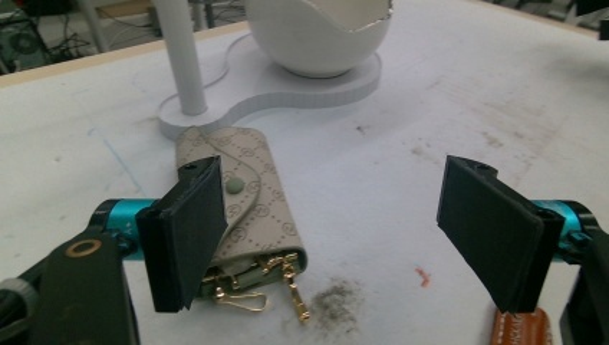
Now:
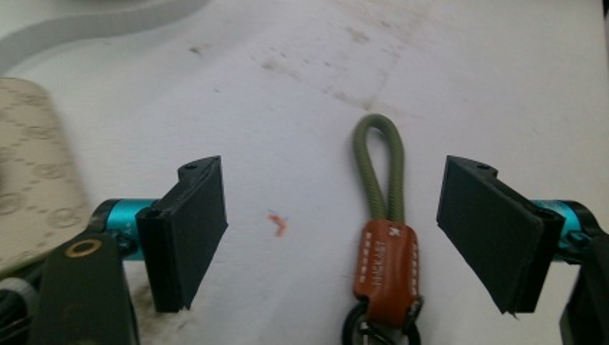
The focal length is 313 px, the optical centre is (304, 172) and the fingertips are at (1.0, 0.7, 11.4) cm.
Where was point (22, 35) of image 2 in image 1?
[251, 99]
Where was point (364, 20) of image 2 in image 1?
[498, 128]
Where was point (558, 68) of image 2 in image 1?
out of view
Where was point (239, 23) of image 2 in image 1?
[393, 114]
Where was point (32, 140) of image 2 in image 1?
[268, 173]
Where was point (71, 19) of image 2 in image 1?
[281, 94]
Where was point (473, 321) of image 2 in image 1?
out of view
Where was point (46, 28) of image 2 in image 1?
[266, 97]
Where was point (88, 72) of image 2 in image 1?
[285, 131]
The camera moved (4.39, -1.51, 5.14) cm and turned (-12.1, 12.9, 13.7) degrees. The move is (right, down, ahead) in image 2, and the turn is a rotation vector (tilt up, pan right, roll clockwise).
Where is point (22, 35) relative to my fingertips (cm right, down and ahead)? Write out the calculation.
Match in image 1: (251, 99)
Lens distortion: small
With the camera's turn undone = (251, 99) rotated by (12.1, -12.9, -13.7) degrees = (140, 43)
Shift in x = 140 - 22 = 118 px
Pixels from centre = 140 - 304 = -164 px
Depth = (focal length × move right - pixels from centre × move ahead) / shift = (313 × 4.39 - (-164) × 5.14) / 118 = (1374.07 - (-842.96)) / 118 = 2217.03 / 118 = 18.8 cm
Right of the camera ≈ -17.1 cm
Down from the camera ≈ -8.3 cm
Offset = (right, down, depth) - fingertips = (-17.1, -8.3, 18.8) - (1.0, 0.7, 11.4) = (-18.1, -9.0, 7.4) cm
If I closed now, would that point be between the fingertips? no
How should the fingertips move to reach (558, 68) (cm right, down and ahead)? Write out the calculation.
Match in image 1: out of view, so can't triangulate
Depth ≈ 23.1 cm
Right of the camera ≈ 18.9 cm
Down from the camera ≈ -7.8 cm
Offset = (right, down, depth) - fingertips = (18.9, -7.8, 23.1) - (1.0, 0.7, 11.4) = (17.9, -8.5, 11.7) cm
If I closed now, would that point be between the fingertips? no
